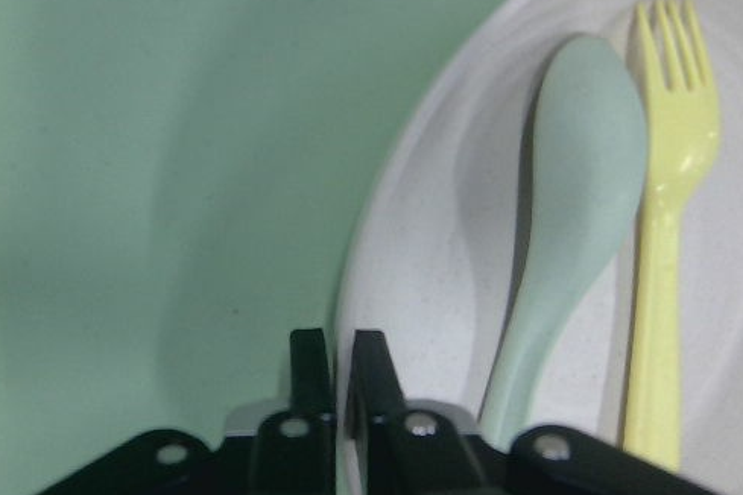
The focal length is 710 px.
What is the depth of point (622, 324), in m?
0.212
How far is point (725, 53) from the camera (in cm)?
20.6
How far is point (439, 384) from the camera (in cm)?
19.1
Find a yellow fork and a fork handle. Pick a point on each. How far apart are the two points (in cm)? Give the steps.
Yellow fork: pixel (675, 75), depth ≈ 18.7 cm
Fork handle: pixel (651, 424), depth ≈ 21.3 cm
Gap across the image ≈ 10.1 cm
Depth gap = 21.3 - 18.7 = 2.6 cm
Straight-line distance = sqrt(gap across the image^2 + depth gap^2) = sqrt(10.1^2 + 2.6^2) = 10.4 cm
